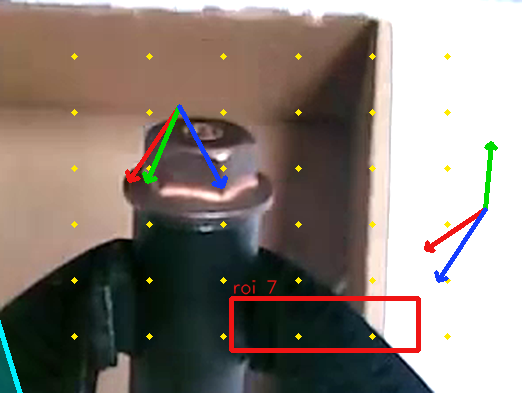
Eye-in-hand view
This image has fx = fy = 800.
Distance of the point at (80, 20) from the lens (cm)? ~22.0 centimeters
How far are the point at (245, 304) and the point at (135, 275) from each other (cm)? ~1.9 centimeters
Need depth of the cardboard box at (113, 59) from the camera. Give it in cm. ~23.3 centimeters
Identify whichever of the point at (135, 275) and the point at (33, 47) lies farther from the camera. the point at (33, 47)
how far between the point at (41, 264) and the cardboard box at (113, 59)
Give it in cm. ~6.5 centimeters
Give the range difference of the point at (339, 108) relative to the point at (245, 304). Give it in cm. ~10.9 centimeters
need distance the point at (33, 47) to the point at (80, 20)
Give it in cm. ~2.3 centimeters
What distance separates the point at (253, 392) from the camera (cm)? ~21.2 centimeters
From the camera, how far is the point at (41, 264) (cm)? ~23.8 centimeters
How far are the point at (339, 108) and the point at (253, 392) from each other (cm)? ~8.6 centimeters
